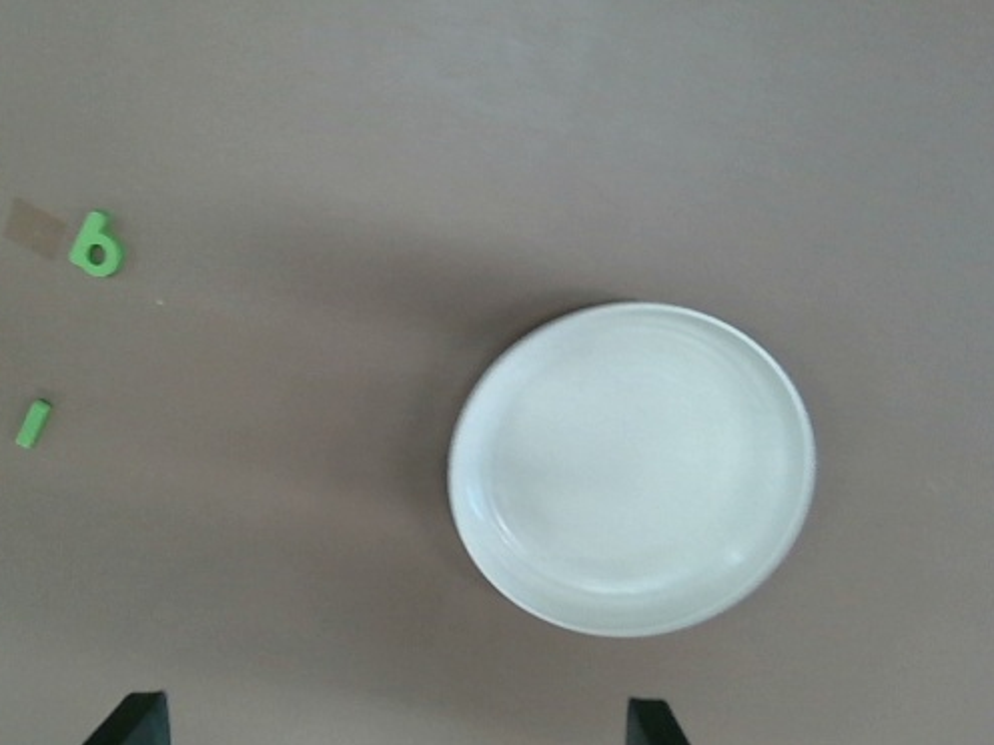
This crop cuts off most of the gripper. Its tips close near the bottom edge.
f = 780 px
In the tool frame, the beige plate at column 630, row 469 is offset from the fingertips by 114 mm right, 5 mm up and 285 mm forward.
